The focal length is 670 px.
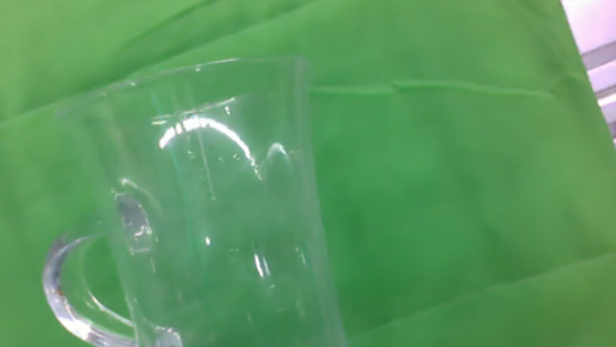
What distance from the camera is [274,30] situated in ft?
1.171

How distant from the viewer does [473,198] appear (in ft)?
1.197

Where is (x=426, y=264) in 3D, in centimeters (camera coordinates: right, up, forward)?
(6.4, -4.9, 36.6)

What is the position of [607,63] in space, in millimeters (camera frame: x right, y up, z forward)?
(157, 58, 369)

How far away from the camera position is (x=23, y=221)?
355 mm

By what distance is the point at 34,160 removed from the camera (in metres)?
0.354

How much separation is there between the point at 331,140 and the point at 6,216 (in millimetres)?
180

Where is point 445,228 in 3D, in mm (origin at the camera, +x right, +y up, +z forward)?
(74, -30, 366)

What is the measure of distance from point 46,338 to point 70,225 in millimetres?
64

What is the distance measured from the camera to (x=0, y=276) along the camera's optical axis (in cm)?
35.6

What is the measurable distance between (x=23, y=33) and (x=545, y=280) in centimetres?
30.6

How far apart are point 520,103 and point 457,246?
0.082 meters

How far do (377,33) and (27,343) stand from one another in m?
0.252

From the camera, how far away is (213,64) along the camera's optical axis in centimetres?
35.0

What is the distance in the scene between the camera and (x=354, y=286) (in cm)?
36.6

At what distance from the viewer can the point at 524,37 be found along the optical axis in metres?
0.360

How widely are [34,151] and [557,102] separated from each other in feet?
0.909

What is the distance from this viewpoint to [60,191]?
14.01 inches
